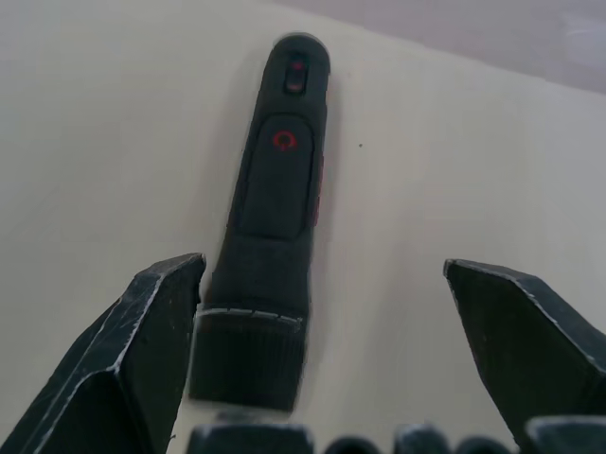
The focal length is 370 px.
[request] What is the true 3D distance from the spot at (256, 228) to the spot at (507, 375)?
[reply] 0.095 m
[request] Is the spot at (530, 392) out past 0.09 m from the camera? Yes or no?
[reply] no
[request] distance the spot at (175, 412) and the spot at (554, 363)
[reply] 0.072 m
[request] Please determine how far apart the spot at (258, 361) and the spot at (112, 328) are.
[reply] 0.068 m
[request] How far from the camera would you say the spot at (112, 328) is?
[reply] 0.063 m
